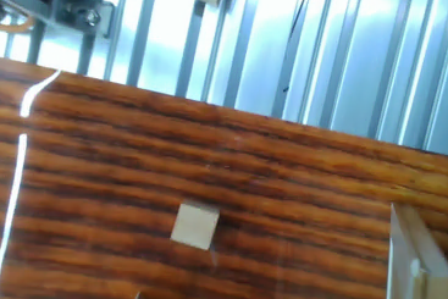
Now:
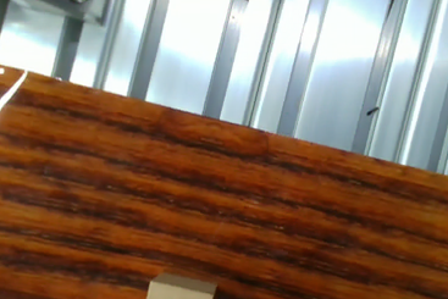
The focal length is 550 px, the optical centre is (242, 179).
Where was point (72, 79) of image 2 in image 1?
[89, 75]
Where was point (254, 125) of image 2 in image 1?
[208, 100]
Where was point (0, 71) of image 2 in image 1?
[42, 70]
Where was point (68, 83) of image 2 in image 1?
[87, 77]
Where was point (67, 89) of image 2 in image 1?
[87, 81]
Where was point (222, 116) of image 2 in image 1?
[187, 95]
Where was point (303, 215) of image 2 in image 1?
[241, 158]
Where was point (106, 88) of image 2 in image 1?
[112, 80]
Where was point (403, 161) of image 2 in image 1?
[304, 122]
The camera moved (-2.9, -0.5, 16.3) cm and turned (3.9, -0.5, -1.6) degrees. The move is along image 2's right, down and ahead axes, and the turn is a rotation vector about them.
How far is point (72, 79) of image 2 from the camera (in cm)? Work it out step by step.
Match in image 1: (89, 75)
Lens distortion: small
Without the rotation = (89, 75) rotated by (-3.9, 0.5, 1.6) degrees = (98, 109)
Disparity in y = 109 - 79 = 30 px
Pixels from centre = 109 - 179 = -70 px
Depth = (focal length × move down - pixels from centre × move ahead) / disparity = (550 × (-0.5) - (-70) × 16.3) / 30 = (-275 - (-1141)) / 30 = 866 / 30 = 28.9 cm
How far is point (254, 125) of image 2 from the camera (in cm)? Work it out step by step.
Match in image 1: (208, 100)
Lens distortion: small
Without the rotation = (208, 100) rotated by (-3.9, 0.5, 1.6) degrees = (215, 137)
Disparity in x = 215 - 254 = -39 px
Pixels from centre = 215 - 242 = -27 px
Depth = (focal length × move right - pixels from centre × move ahead) / disparity = (550 × (-2.9) - (-27) × 16.3) / (-39) = (-1595 - (-440.1)) / (-39) = -1154.9 / (-39) = 29.6 cm
